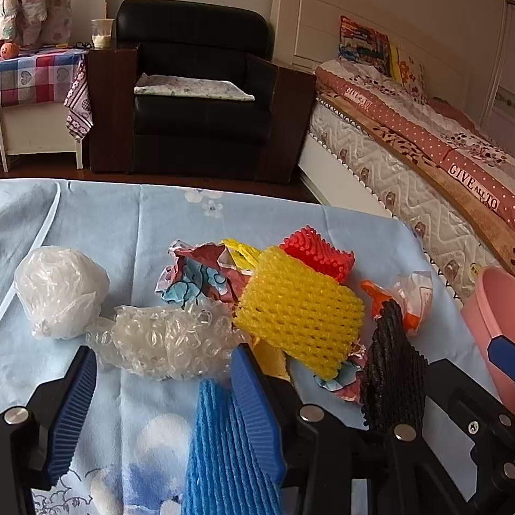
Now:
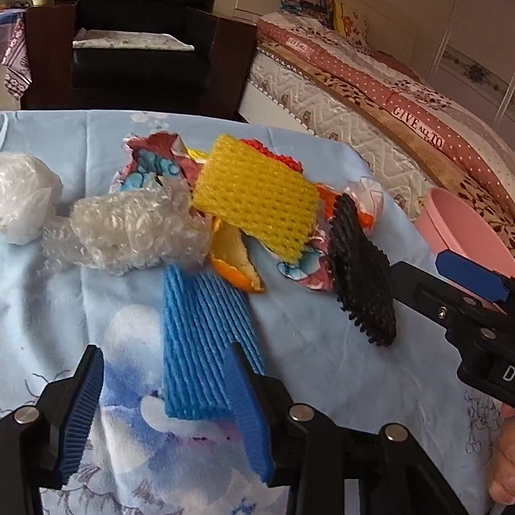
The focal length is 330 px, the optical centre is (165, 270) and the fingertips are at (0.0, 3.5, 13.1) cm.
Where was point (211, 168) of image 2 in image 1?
[256, 286]
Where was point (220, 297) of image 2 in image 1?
[250, 415]
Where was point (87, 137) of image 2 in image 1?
[140, 216]
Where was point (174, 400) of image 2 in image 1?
[191, 511]
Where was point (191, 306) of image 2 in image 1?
[221, 424]
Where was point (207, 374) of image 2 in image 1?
[225, 490]
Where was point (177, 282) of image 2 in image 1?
[211, 400]
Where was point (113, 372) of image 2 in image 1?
[140, 475]
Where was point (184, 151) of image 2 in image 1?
[230, 261]
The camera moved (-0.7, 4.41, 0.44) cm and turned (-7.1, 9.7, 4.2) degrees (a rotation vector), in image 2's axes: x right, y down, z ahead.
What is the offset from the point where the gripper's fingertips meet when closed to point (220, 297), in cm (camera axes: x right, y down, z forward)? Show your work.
In image 1: (250, 415)
Lens distortion: too large to triangulate
Depth by eye ≈ 18.7 cm
Right of the camera = (x - centre x) × depth / focal length = (220 - 165) × 18.7 / 330 = 3.1 cm
Down from the camera = (y - centre y) × depth / focal length = (297 - 270) × 18.7 / 330 = 1.5 cm
From the fingertips = (right, down, depth) - fingertips = (3.1, 1.5, 18.7) - (0.0, 3.5, 13.1) = (3.1, -2.0, 5.6) cm
Between the fingers? no
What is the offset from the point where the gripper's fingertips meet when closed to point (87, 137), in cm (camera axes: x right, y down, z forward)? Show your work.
In image 1: (140, 216)
Lens distortion: too large to triangulate
Depth by eye ≈ 29.7 cm
Right of the camera ≈ -7.6 cm
Down from the camera ≈ -13.0 cm
From the fingertips = (right, down, depth) - fingertips = (-7.6, -13.0, 29.7) - (0.0, 3.5, 13.1) = (-7.6, -16.5, 16.6) cm
Between the fingers? no
